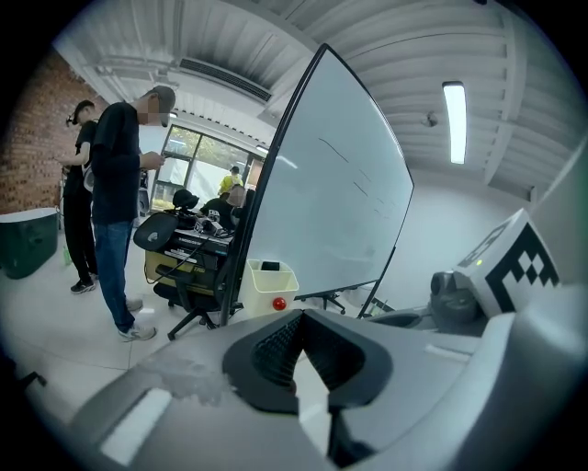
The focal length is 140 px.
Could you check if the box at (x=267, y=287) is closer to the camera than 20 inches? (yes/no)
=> yes
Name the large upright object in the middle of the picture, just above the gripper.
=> It is a large whiteboard with a dark frame and a few faint marks on it.
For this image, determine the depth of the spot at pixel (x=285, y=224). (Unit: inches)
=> 14.8 inches
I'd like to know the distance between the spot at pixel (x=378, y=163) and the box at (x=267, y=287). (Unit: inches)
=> 26.4 inches
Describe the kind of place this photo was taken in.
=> An indoor workshop or office-like space
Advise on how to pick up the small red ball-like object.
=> Open the jaws wide enough to straddle it, then close them gently around its middle so it doesn't roll or slip away.
